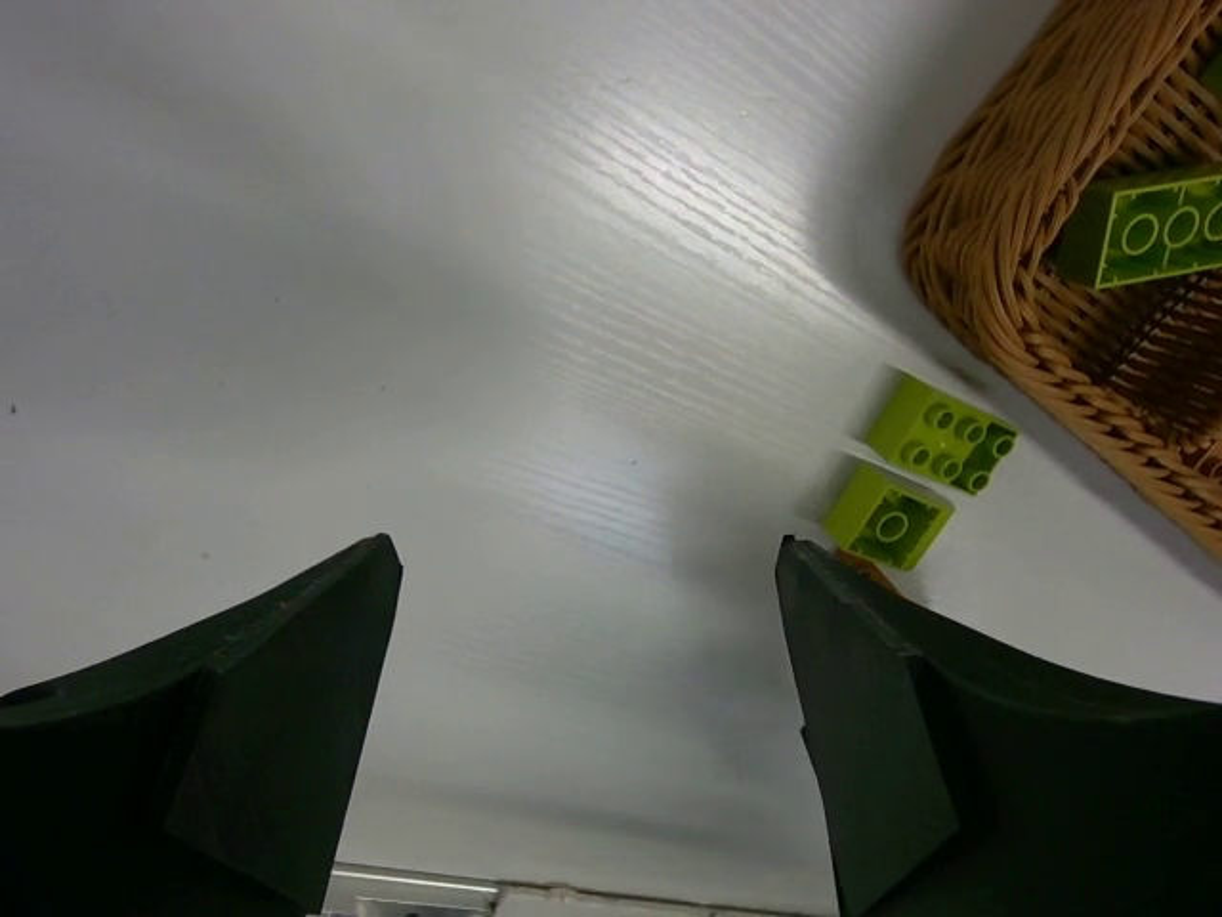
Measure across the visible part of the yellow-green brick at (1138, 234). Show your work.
True span ≈ 3.7 cm
Edge pixels: (1129, 178), (1146, 282)
Span in pixels = sqrt((1146 - 1129)^2 + (282 - 178)^2) = 105 px
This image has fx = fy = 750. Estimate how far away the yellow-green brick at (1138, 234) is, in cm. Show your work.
Distance = focal length * true span / span in pixels = 750 * 3.7 / 105 = 26.4 cm
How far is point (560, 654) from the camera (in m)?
0.308
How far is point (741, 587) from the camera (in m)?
0.314
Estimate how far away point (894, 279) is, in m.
0.265
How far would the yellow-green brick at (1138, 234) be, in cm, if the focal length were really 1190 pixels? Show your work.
Distance = focal length * true span / span in pixels = 1190 * 3.7 / 105 = 41.9 cm
